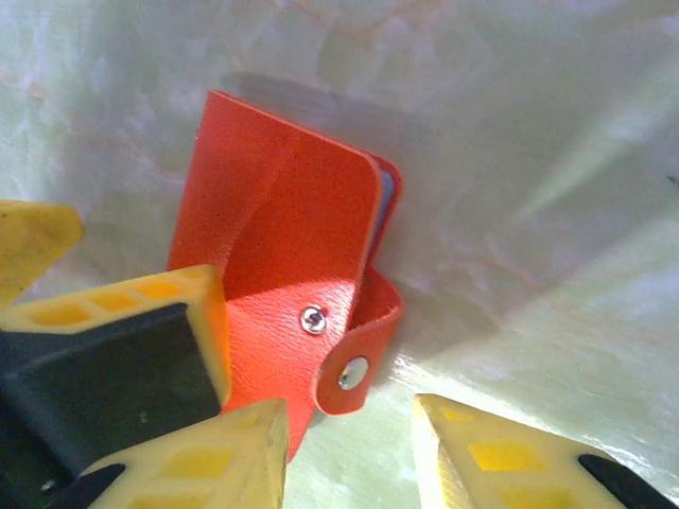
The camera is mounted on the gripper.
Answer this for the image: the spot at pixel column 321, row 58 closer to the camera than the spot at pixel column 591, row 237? no
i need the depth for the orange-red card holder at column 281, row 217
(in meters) 0.117 meters
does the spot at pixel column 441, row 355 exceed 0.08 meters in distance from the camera yes
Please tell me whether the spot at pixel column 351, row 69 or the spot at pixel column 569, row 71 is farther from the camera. the spot at pixel column 351, row 69
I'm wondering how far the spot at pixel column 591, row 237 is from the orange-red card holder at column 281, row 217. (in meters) 0.079 meters
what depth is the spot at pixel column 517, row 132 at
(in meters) 0.102 meters
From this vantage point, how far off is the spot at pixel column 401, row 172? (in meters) 0.116 meters
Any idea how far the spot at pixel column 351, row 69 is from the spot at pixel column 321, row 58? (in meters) 0.011 meters
